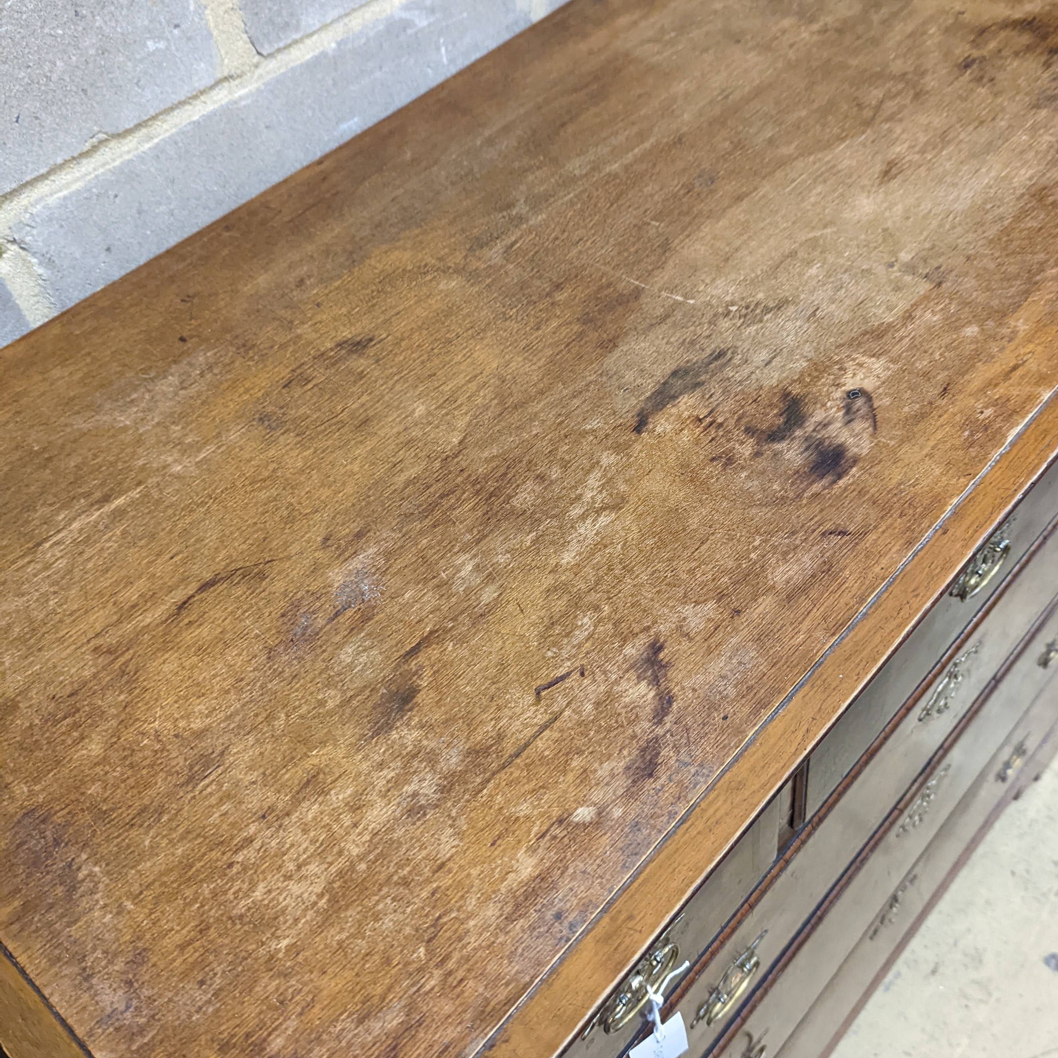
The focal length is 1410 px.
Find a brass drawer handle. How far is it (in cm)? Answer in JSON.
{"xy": [638, 985], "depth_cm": 69.1}
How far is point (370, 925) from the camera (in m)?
0.621
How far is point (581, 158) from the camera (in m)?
0.955
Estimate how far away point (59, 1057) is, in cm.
60.1
